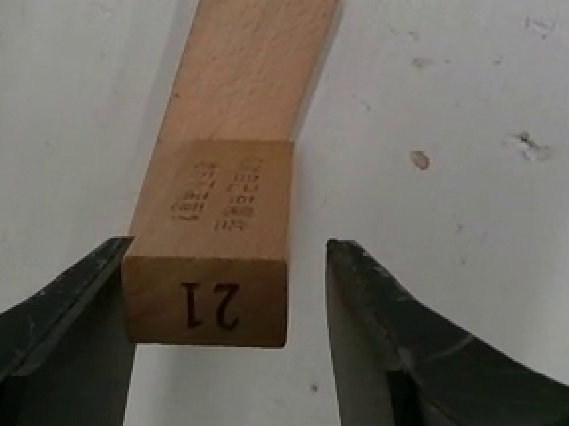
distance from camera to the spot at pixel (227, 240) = 12.3 centimeters
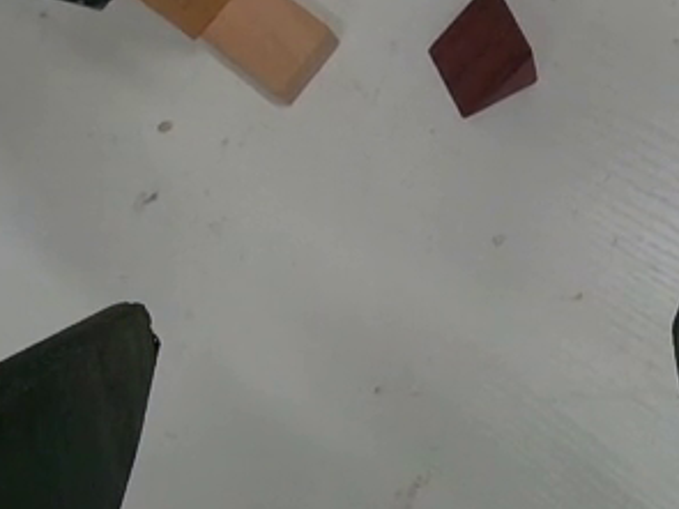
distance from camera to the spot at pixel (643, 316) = 28.5 centimeters
